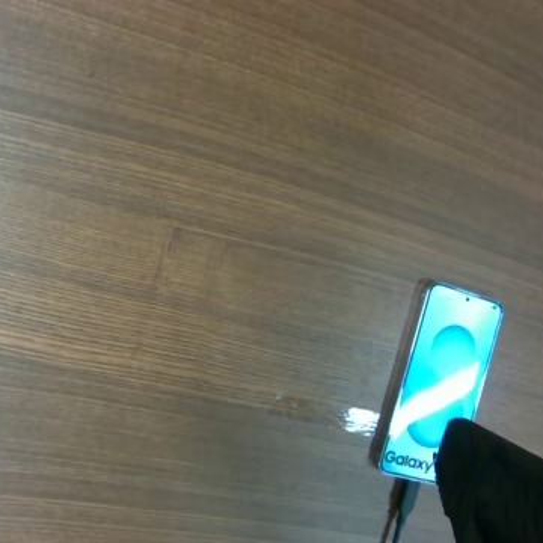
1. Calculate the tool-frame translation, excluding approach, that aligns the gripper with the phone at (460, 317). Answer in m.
right: 0.193 meters, down: 0.119 meters
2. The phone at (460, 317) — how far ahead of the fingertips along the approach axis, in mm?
245 millimeters
